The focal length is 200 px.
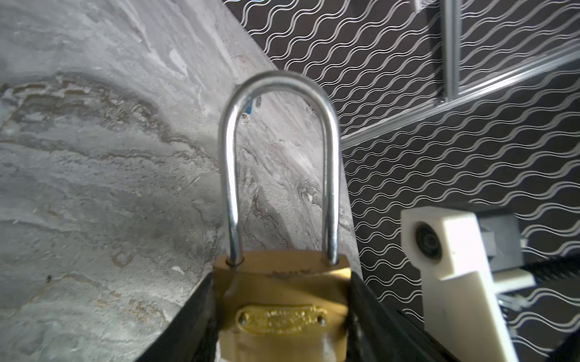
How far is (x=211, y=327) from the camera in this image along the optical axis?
8.3 cm

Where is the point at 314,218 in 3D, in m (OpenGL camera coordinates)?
(0.070, -0.107, -0.475)

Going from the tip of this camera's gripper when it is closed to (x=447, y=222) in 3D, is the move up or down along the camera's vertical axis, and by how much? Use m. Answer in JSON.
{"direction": "up", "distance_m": 0.026}

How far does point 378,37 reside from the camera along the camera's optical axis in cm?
53.1

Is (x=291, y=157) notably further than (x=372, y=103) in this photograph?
No

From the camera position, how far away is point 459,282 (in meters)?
0.105

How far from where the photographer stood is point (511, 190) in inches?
20.61

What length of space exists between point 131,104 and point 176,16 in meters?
0.169

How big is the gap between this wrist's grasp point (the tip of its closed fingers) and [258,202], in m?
0.240

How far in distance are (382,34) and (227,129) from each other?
61.4 centimetres

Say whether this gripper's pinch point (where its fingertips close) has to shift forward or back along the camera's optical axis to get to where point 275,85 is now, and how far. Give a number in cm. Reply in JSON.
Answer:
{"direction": "back", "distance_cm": 2.1}

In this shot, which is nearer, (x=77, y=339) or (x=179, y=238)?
(x=77, y=339)

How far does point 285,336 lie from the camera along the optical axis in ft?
0.257

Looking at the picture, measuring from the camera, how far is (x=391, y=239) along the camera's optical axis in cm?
65.0

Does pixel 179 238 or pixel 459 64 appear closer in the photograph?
pixel 179 238

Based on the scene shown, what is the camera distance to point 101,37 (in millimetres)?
205

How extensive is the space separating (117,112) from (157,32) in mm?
131

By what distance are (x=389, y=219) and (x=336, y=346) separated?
0.686m

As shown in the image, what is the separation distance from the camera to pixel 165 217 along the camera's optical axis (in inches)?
8.18

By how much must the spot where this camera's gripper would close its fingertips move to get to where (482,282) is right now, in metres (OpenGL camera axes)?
(0.094, 0.001, -0.001)

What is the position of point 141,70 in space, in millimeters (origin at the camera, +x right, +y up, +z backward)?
(-163, 105, -230)

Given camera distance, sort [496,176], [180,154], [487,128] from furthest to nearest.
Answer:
[487,128]
[496,176]
[180,154]

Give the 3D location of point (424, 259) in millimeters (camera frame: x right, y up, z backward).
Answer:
(80, -48, -116)

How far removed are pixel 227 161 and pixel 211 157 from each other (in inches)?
8.49

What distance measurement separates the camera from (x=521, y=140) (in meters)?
0.548

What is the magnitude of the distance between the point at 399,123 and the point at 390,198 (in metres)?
0.276

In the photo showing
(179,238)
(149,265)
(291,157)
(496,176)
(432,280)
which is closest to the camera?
(432,280)
